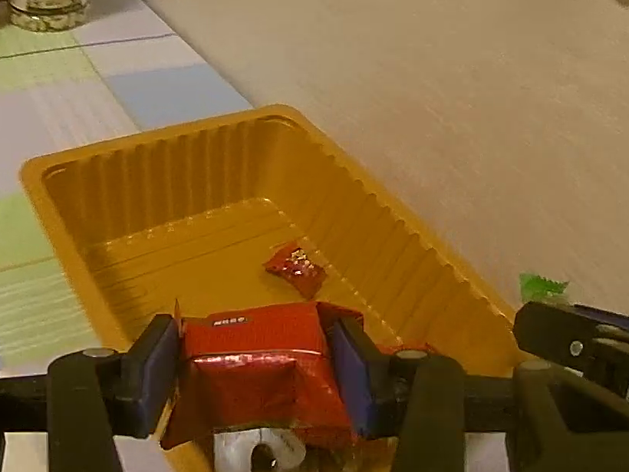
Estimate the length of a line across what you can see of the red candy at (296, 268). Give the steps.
Actual size ≈ 3.8 cm
Edges: (275, 253), (321, 286)
Size in the image = √((321 - 275)² + (286 - 253)²) = 57 px
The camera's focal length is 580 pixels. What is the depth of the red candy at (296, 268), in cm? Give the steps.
Depth = focal length · actual size / size in the image = 580 · 3.8 / 57 = 38.7 cm
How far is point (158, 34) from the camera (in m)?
0.637
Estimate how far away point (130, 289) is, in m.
0.357
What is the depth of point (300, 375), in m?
0.133
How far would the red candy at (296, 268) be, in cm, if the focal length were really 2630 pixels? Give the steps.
Depth = focal length · actual size / size in the image = 2630 · 3.8 / 57 = 175.3 cm
